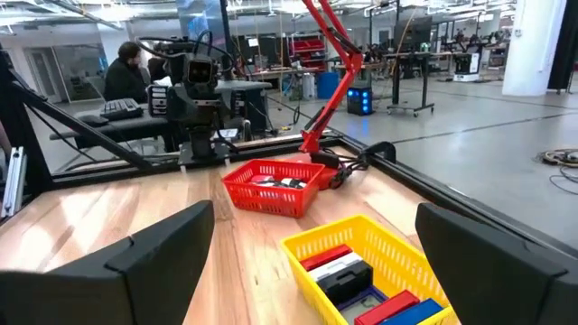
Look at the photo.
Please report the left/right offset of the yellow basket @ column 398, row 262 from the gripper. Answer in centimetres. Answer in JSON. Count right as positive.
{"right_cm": 10.3}
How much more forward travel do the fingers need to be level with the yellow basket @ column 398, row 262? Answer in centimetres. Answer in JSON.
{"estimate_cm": 15.4}
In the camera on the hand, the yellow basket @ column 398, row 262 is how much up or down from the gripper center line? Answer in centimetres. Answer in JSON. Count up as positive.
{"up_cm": -14.7}
